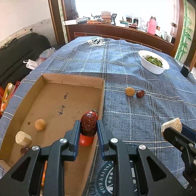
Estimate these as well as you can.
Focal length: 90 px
**Let me know the depth of the dark fruit at (24, 150). Measure in millimeters. Number only.**
125

**Estimate the camera's range to the pale chunk at (23, 138). Measure in millimeters. Number only.**
135

**From where this photo was taken, how far away is the point at (108, 36) (millimeters)? Number only.**
740

**Looking at this photo, is the tan round fruit at (40, 124) or the blue plaid tablecloth at (145, 114) farther from where the picture was taken?**
blue plaid tablecloth

**Quick one: depth of the cardboard tray at (56, 79) (millimeters)? Number only.**
270

**Let me know the depth of the point at (54, 94). Measure in millimeters. Number only.**
250

**Is the point at (59, 41) more remote from the camera than the dark red date at (88, 125)?**
Yes

**What's the depth to the point at (65, 101) (millimeters)? Number only.**
237

